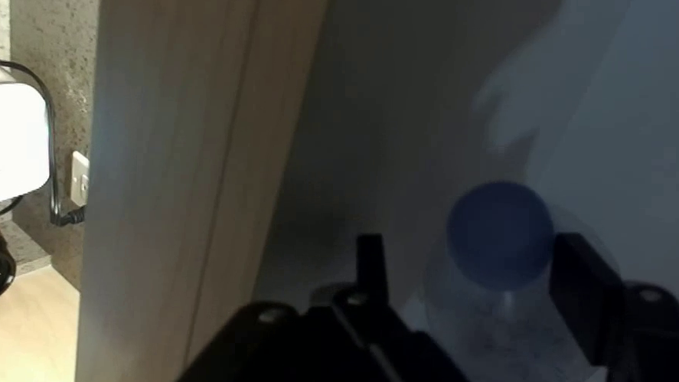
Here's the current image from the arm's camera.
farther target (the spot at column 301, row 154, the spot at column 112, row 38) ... spot at column 112, row 38
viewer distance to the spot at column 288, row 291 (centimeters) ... 14.9
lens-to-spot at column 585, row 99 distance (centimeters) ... 33.8
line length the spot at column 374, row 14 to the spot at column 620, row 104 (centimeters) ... 26.4
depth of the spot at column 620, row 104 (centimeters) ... 32.7
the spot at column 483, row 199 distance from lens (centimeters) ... 16.5
